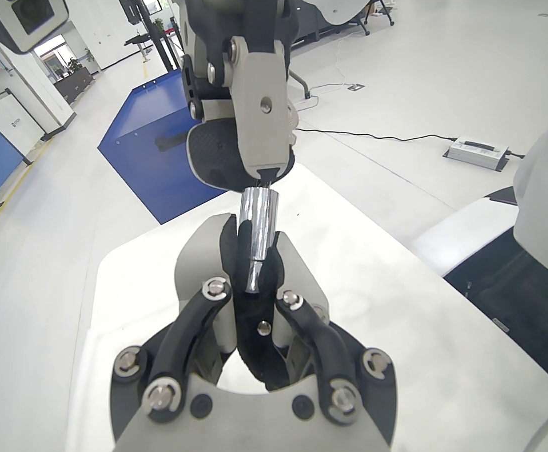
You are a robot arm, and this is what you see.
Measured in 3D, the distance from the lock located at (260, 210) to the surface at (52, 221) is 117 inches.
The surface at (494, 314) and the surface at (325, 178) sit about 45 inches from each other.
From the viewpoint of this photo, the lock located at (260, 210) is 4 inches away.
